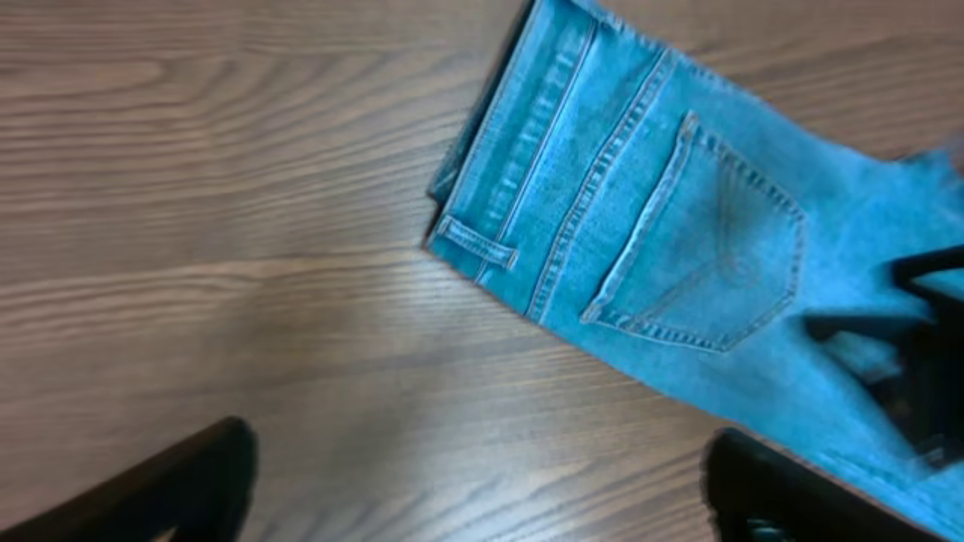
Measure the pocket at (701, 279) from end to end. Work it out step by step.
True span ≈ 12.6 cm
Edges: (669, 342), (758, 171)
Span in the image = sqrt((758 - 669)^2 + (342 - 171)^2) = 193 px
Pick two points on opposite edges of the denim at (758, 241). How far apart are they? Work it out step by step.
True span ≈ 20.4 cm
Edges: (678, 398), (813, 134)
Span in the image = sqrt((813 - 678)^2 + (398 - 134)^2) = 297 px
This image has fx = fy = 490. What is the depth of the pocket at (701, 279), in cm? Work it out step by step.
Depth = focal length * true span / span in the image = 490 * 12.6 / 193 = 32.0 cm
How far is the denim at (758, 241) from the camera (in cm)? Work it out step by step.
Depth = focal length * true span / span in the image = 490 * 20.4 / 297 = 33.7 cm
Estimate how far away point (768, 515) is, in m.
0.07
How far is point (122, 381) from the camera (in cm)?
28.6
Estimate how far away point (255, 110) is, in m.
0.30
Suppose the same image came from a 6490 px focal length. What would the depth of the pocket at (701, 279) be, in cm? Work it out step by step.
Depth = focal length * true span / span in the image = 6490 * 12.6 / 193 = 423.7 cm
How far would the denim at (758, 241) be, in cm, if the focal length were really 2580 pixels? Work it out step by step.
Depth = focal length * true span / span in the image = 2580 * 20.4 / 297 = 177.2 cm
